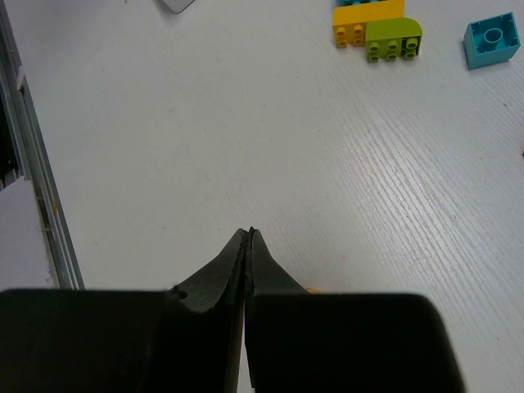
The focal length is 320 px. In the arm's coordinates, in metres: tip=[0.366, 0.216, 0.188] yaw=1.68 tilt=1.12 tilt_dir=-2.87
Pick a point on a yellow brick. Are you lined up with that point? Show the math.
Yellow brick: pixel (350, 18)
Spot straight below the gripper: (312, 253)
Error right in the image: about 0.048 m
Error up in the image: about 0.217 m
Image right, in the arm's axes = (cos(yaw), sin(yaw)) = (cos(1.68), sin(1.68)) = (-0.109, 0.994)
Image up, in the arm's axes = (-sin(yaw), cos(yaw)) = (-0.994, -0.109)
Move = error right * image right + error up * image up = 0.048 * (-0.109, 0.994) + 0.217 * (-0.994, -0.109) = (-0.221, 0.024) m
Target = tip + move = (0.366, 0.216) + (-0.221, 0.024) = (0.145, 0.240) m
Length of the move = sqrt((-0.221)^2 + 0.024^2) = 0.222 m
Lined up (within 0.02 m)? 0.222 >= 0.02, so no
